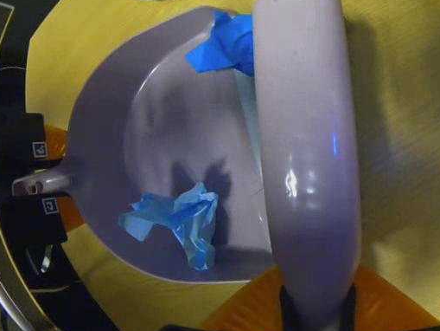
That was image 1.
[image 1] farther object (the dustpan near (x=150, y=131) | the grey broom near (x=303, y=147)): dustpan
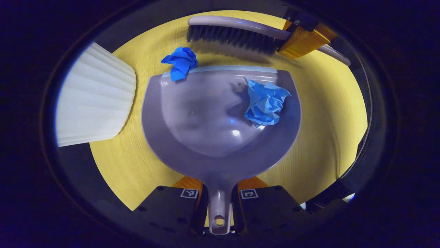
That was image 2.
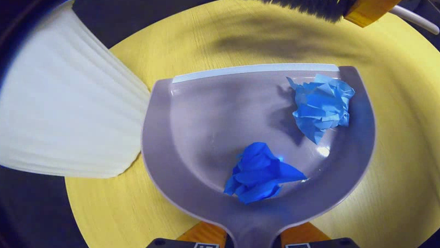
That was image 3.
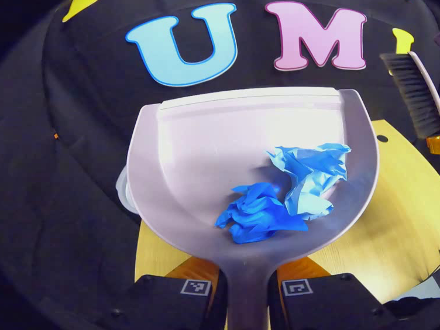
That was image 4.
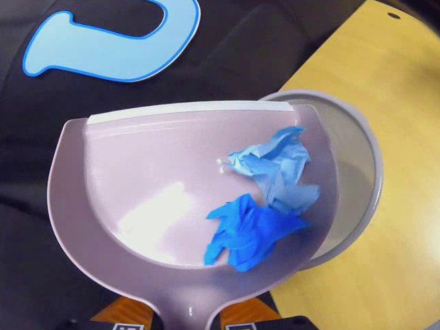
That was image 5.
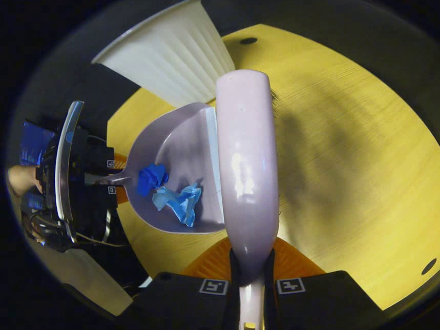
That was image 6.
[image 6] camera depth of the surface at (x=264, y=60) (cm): 33
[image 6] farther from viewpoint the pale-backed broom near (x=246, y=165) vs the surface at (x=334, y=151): surface at (x=334, y=151)
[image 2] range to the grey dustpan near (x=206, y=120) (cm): 14
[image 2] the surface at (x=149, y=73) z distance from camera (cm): 15
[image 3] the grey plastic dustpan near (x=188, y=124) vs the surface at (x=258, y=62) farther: surface at (x=258, y=62)
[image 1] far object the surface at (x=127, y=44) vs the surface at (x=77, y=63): surface at (x=77, y=63)
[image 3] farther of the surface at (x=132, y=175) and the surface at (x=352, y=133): surface at (x=132, y=175)
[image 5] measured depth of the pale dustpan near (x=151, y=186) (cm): 14
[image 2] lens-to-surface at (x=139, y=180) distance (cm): 15
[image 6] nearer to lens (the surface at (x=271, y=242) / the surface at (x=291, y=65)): surface at (x=271, y=242)
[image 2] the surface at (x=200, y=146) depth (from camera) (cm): 14
